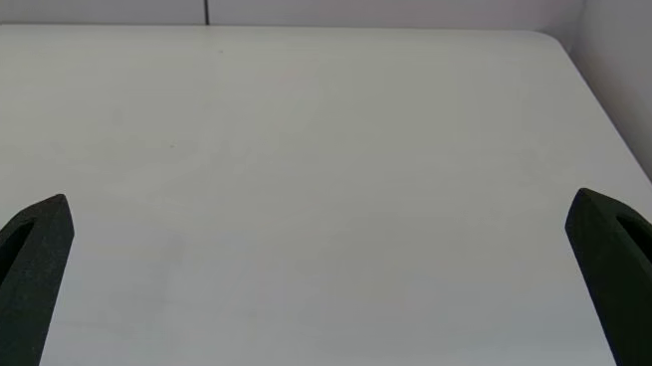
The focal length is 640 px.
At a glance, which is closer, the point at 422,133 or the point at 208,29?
the point at 422,133

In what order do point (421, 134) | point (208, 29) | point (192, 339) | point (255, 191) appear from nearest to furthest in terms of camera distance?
point (192, 339) < point (255, 191) < point (421, 134) < point (208, 29)

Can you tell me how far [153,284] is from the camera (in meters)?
0.400

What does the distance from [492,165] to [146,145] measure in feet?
0.924

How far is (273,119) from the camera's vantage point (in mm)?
571

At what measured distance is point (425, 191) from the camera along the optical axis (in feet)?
1.641

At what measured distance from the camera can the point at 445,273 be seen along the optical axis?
428 millimetres

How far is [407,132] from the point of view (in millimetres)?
565

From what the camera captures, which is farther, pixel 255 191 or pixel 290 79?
pixel 290 79

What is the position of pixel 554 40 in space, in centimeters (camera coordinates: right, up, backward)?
(24.0, 15.0, -72.7)

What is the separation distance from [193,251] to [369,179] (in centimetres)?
15.4

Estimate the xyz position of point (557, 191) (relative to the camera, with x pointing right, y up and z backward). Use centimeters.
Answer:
(17.5, -0.8, -51.1)

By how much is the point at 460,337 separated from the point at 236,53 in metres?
0.404

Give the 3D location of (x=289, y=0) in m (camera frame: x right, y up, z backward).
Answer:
(-0.040, 0.187, -0.681)

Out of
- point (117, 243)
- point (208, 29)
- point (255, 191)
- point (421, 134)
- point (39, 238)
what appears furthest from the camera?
point (208, 29)

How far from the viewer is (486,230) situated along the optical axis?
46.7 cm

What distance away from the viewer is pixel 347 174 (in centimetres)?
51.1

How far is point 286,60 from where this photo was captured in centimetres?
66.4

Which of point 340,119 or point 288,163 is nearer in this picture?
point 288,163

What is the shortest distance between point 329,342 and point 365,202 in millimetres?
139

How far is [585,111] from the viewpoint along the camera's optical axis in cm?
61.3

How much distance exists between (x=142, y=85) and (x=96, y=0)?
0.131 meters

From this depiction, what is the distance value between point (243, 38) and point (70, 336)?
42.5 centimetres
